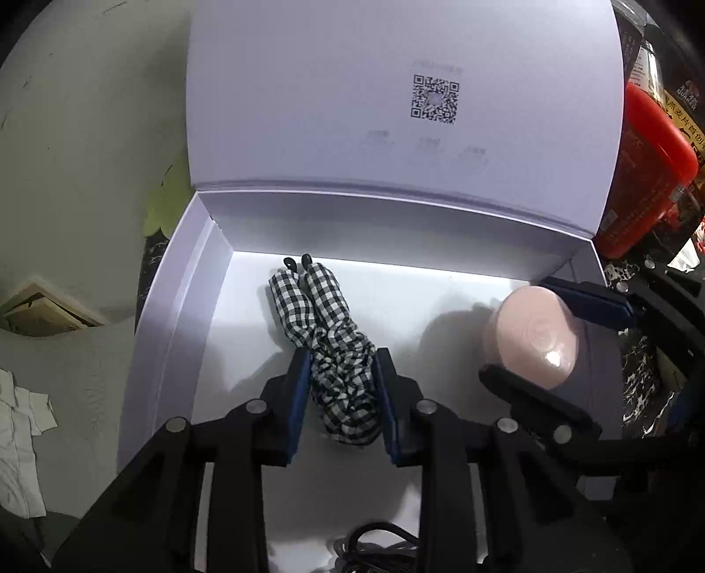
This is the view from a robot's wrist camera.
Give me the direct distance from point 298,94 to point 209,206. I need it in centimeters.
Just about 7.2 centimeters.
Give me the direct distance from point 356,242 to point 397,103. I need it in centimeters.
Just about 7.5 centimeters.
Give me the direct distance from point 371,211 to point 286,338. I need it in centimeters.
Just about 7.9 centimeters.
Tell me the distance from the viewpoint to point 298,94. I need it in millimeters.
89 millimeters or so.
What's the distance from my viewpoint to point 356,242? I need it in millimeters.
Close to 143 millimeters.
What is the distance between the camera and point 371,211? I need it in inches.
Depth: 4.7 inches.
